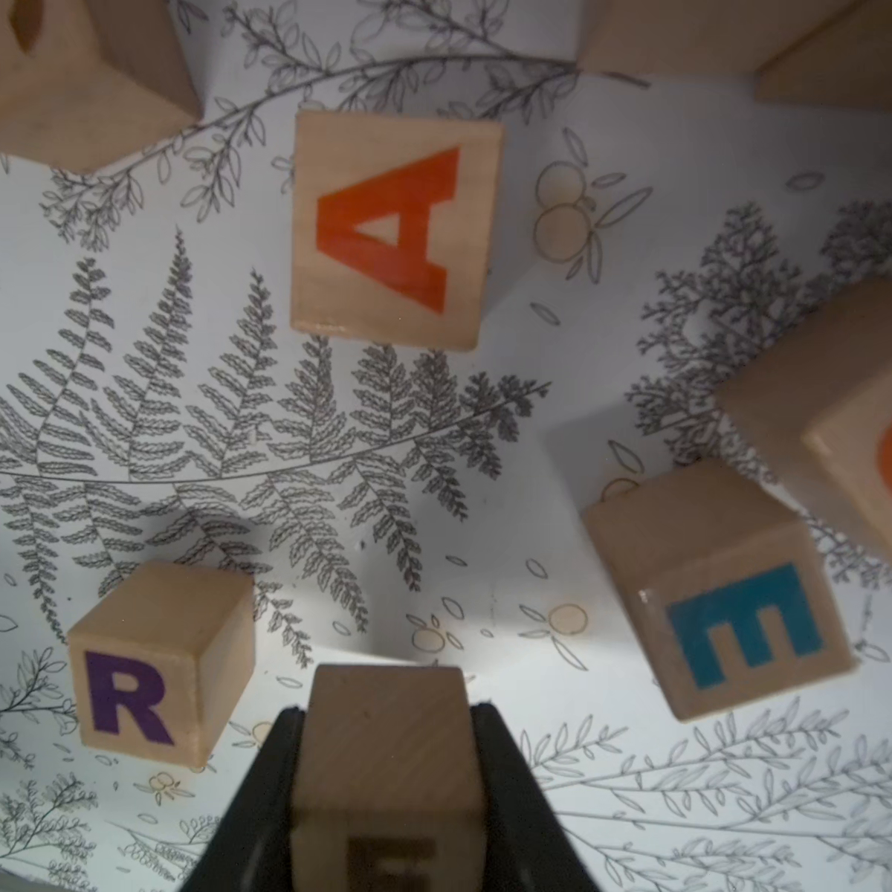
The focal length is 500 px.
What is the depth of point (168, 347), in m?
0.114
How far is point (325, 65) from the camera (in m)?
0.094
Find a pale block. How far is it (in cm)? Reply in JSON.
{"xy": [386, 800], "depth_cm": 7.3}
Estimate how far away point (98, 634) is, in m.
0.103
